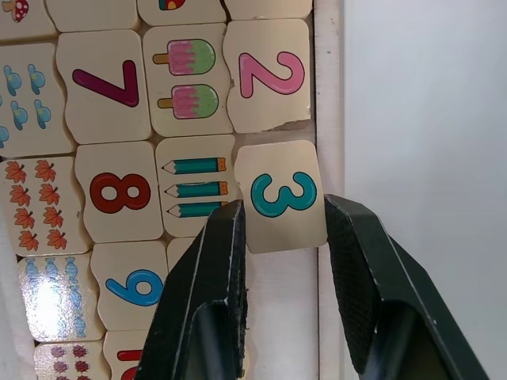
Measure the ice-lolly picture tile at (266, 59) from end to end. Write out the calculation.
True span ≈ 3.4 cm
Edge pixels: (265, 21), (269, 128)
Apparent span = √((269 − 265)² + (128 − 21)²) = 107 px
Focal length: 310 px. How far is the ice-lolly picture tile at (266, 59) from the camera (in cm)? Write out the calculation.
Depth = focal length × true span / apparent span = 310 × 3.4 / 107 = 9.9 cm
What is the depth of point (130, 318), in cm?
11.7
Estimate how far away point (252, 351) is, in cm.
12.2
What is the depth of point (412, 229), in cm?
11.5
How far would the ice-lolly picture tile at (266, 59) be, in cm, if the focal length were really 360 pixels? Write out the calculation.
Depth = focal length × true span / apparent span = 360 × 3.4 / 107 = 11.4 cm
